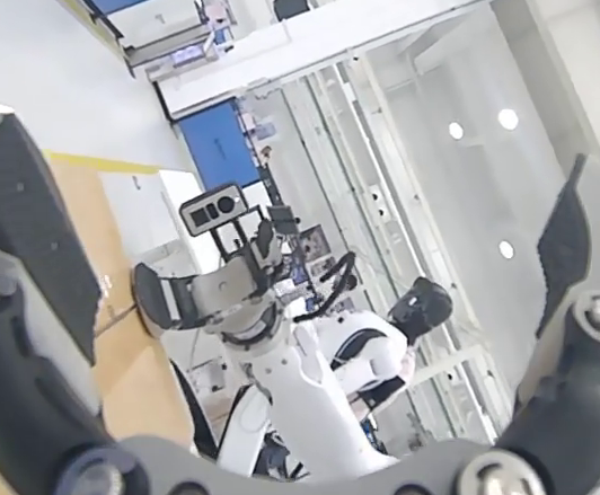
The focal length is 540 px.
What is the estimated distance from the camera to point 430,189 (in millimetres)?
6425

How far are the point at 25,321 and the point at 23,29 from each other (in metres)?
3.419

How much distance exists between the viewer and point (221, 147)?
6.437m

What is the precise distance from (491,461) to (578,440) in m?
0.013

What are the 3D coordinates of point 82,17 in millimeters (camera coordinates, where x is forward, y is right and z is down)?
(4370, -1902, -1973)

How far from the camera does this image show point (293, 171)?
6.786 meters

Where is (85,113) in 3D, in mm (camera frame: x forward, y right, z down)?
(3548, -1464, -896)

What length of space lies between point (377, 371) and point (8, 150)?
207.0 cm

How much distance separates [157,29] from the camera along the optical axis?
5.477 metres

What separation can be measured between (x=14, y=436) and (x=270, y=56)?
224.25 inches

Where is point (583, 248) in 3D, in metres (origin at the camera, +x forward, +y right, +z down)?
(0.100, 0.052, 0.000)

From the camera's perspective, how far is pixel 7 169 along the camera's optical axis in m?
0.084

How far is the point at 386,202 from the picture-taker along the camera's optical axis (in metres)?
6.562

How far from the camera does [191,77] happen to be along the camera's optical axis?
5.731m

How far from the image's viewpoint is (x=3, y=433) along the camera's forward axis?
6.8 centimetres

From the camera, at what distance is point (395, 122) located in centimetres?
641.1

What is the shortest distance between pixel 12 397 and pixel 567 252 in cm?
9.5
